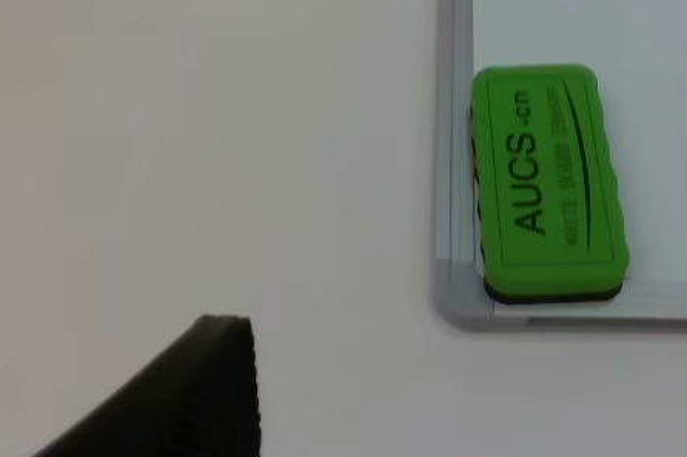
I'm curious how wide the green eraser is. 5.9 cm
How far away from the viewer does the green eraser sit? About 39.6 cm.
